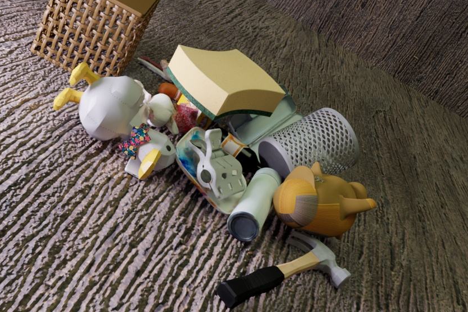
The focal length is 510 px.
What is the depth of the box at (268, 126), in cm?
134.3
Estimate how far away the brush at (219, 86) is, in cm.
125.1
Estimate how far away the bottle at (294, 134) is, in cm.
138.6
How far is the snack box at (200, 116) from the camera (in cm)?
129.8
